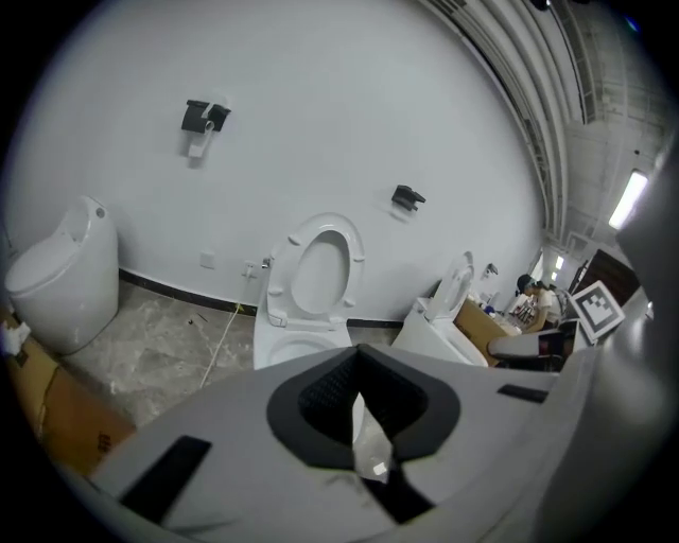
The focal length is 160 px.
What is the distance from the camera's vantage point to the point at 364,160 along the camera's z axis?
28.55 inches

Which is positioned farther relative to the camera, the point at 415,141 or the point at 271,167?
the point at 415,141

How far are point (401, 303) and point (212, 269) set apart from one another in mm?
1394

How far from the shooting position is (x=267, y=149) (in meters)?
0.569

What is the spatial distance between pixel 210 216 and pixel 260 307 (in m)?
0.517

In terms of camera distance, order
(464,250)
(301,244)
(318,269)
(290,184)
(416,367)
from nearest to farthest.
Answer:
(416,367) → (301,244) → (318,269) → (290,184) → (464,250)

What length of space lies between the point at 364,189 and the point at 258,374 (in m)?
0.883

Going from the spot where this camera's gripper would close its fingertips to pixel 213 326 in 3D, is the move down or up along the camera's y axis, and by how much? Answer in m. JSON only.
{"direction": "down", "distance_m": 0.281}

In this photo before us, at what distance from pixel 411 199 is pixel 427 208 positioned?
8.16 inches

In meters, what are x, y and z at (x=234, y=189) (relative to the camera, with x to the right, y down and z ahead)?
(-0.522, -0.362, 0.601)

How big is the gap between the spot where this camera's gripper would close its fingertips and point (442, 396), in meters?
0.070

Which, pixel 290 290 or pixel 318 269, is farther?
pixel 318 269

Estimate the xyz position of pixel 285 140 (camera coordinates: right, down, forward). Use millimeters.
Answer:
(-280, -571, 576)

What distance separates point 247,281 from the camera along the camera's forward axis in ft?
2.703

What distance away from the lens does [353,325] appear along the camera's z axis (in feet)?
4.201

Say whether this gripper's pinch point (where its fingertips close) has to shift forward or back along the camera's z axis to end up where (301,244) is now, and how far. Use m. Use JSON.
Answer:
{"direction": "forward", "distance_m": 0.401}

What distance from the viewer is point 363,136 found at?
2.166 ft

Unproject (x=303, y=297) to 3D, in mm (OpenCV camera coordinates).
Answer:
(-168, 113, 586)

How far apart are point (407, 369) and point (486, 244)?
6.596ft

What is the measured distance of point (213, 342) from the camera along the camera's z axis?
65.3 centimetres

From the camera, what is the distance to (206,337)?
0.644 m

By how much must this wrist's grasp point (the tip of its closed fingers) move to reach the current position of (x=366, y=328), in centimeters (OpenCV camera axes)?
(15.2, 48.3, 124.7)

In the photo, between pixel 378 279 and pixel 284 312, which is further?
pixel 378 279

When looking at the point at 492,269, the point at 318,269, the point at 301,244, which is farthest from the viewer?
the point at 492,269

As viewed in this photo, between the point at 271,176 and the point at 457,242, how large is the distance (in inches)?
57.15

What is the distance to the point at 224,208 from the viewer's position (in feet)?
2.037

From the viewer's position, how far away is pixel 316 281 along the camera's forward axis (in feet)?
2.017
